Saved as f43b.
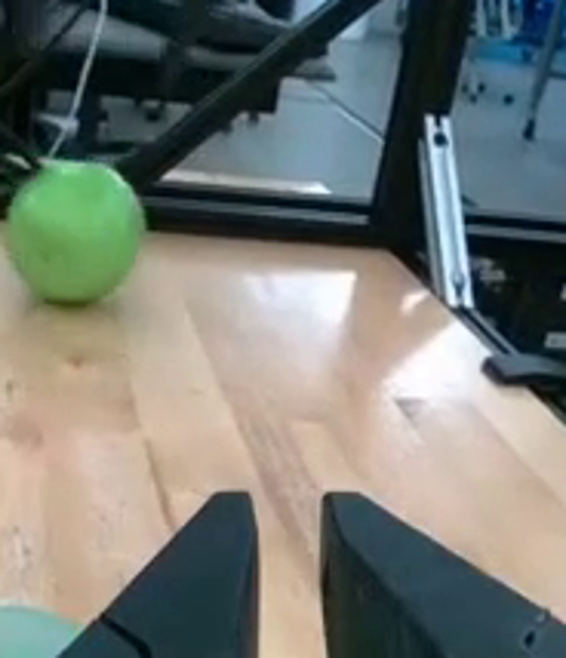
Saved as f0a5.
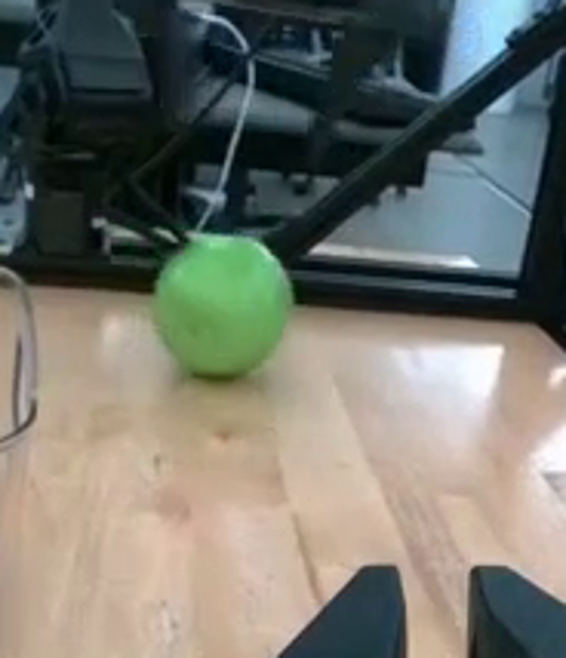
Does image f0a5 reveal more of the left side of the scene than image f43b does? yes
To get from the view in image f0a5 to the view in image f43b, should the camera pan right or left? right
